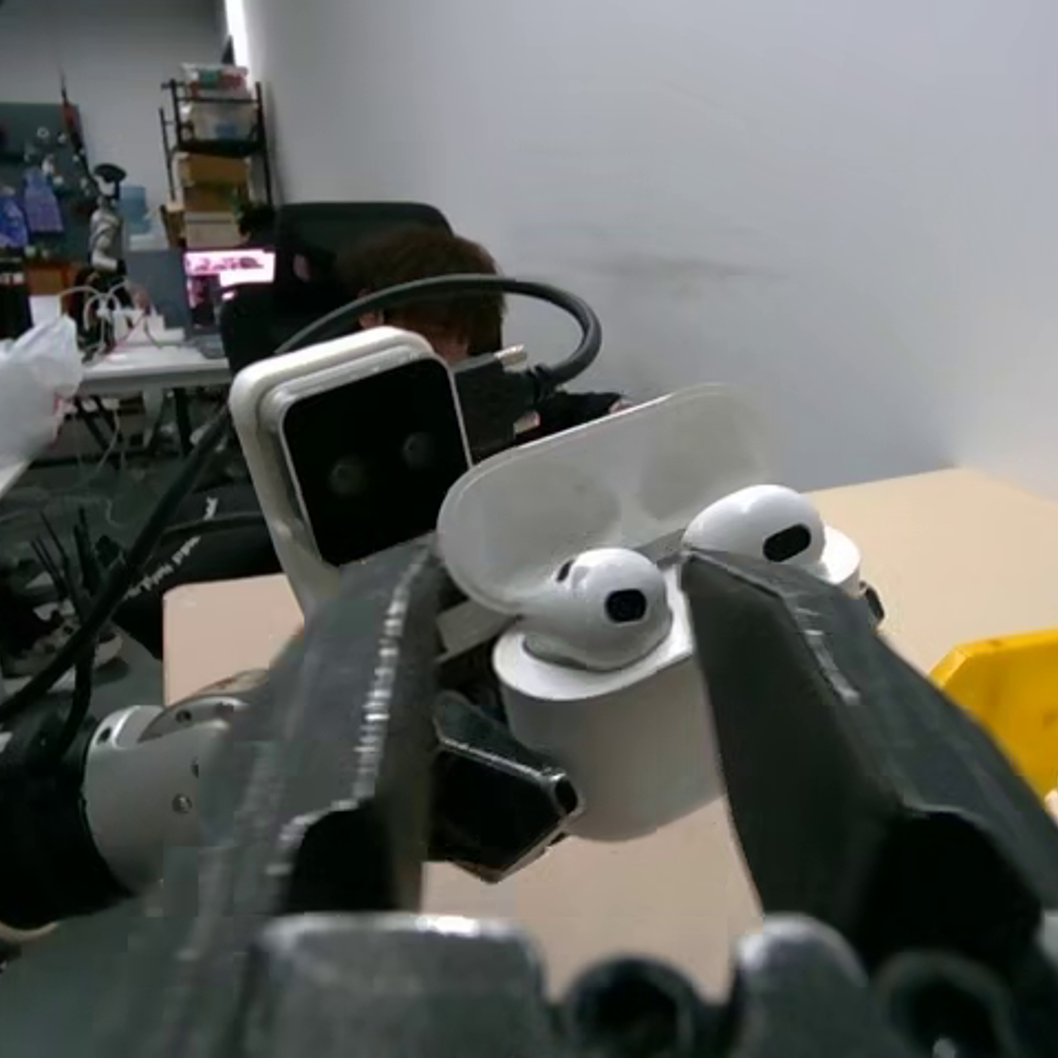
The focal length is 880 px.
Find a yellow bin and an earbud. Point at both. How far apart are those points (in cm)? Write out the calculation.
Yellow bin: at (1056, 688), depth ≈ 40.0 cm
Earbud: at (600, 616), depth ≈ 12.8 cm
Offset across the image ≈ 24.8 cm
Depth offset = 40.0 - 12.8 = 27.2 cm
Straight-line distance = sqrt(offset across the image^2 + depth offset^2) = sqrt(24.8^2 + 27.2^2) = 36.8 cm
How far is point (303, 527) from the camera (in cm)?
18.5
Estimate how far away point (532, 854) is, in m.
0.142
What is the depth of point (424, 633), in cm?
7.7
